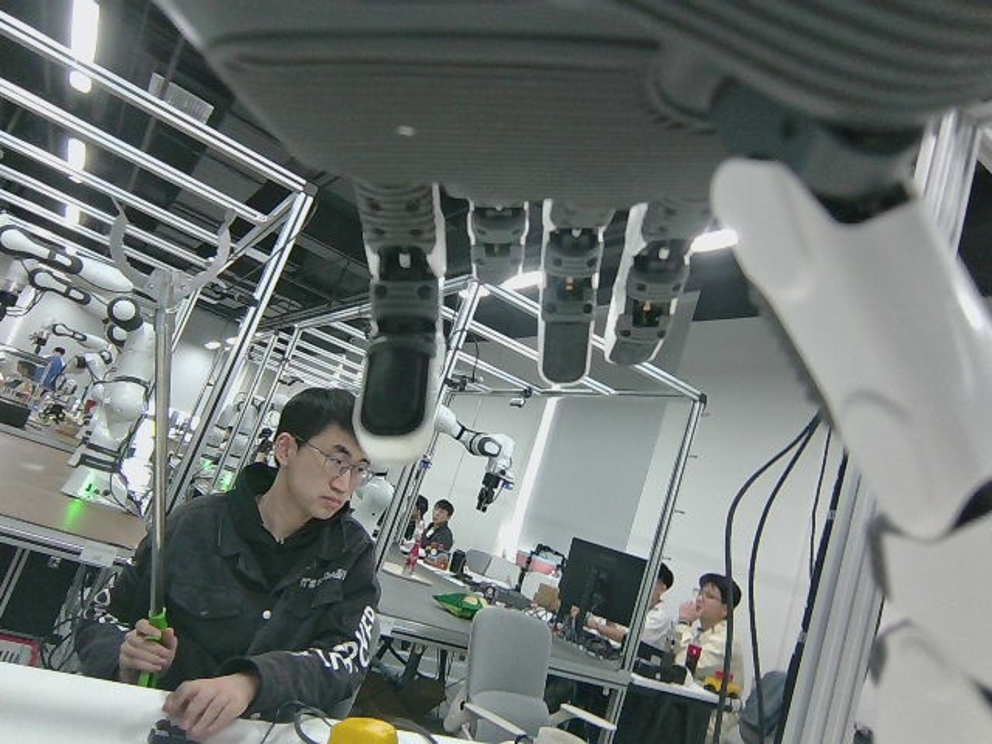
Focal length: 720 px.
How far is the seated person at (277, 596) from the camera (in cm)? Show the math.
Actual size ≈ 46.1 cm
Endpoints: (188, 502), (360, 683)
Apparent size = √((360 - 188)² + (683 - 502)²) = 250 px
Distance = focal length · actual size / apparent size = 720 · 46.1 / 250 = 132.8 cm
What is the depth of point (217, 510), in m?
1.327
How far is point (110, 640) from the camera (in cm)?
117.1
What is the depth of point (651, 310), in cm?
21.8
